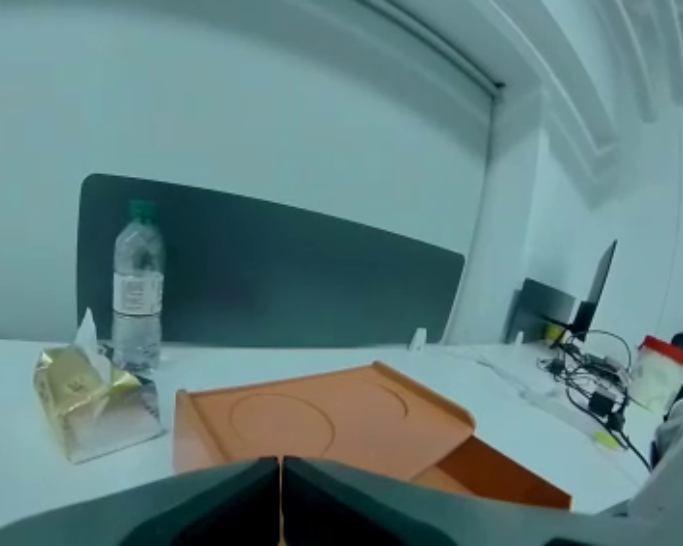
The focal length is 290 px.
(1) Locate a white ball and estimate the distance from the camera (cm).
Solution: No white ball in view, so I can't say.
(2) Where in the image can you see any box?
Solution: (x=330, y=421)
